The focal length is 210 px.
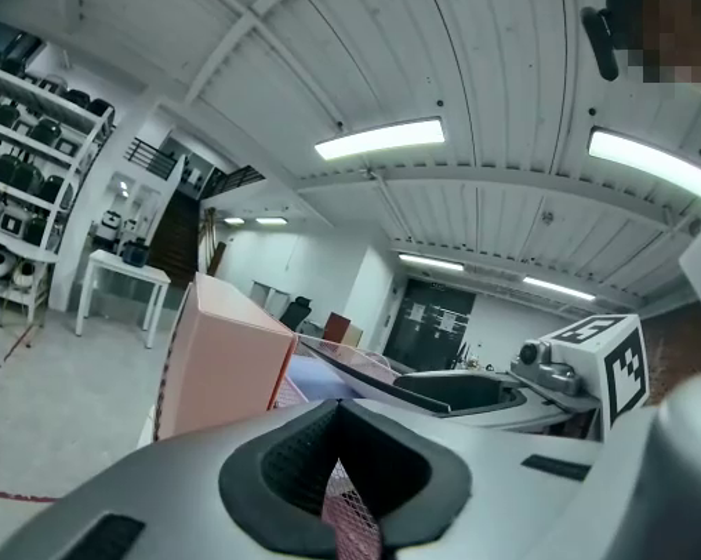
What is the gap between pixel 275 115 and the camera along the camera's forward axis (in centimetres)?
199.8

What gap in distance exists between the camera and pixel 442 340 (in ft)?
14.775

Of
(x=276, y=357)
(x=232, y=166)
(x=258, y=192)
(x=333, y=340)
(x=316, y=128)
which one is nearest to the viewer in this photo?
(x=276, y=357)

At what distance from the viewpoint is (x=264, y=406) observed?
0.373 feet

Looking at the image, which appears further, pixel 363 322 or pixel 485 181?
pixel 363 322

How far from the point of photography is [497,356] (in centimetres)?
395.1

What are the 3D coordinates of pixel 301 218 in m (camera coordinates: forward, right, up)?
(4.748, -1.137, 1.460)

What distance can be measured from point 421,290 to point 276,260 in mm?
3587

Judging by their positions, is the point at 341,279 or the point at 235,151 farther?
the point at 341,279

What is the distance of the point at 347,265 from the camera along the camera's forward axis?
3.829 metres

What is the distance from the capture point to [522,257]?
2.911m

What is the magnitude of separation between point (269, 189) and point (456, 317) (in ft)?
16.166

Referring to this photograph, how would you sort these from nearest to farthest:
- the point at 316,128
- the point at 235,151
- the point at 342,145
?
1. the point at 342,145
2. the point at 316,128
3. the point at 235,151

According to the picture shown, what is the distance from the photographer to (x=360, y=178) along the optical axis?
2.580 meters

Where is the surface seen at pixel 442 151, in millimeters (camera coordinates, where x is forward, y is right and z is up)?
(1856, 923, 1299)

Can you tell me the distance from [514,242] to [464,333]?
243.6 centimetres

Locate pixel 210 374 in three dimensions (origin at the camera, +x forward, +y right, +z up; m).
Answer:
(0.094, -0.078, -0.052)

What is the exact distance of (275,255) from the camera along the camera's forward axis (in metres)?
4.754

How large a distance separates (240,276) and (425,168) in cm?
490.6

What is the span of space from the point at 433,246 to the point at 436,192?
155.2 cm

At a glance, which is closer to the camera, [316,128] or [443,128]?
[443,128]

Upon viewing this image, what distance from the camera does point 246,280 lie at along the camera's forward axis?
4.962m

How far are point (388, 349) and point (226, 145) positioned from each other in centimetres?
511.8
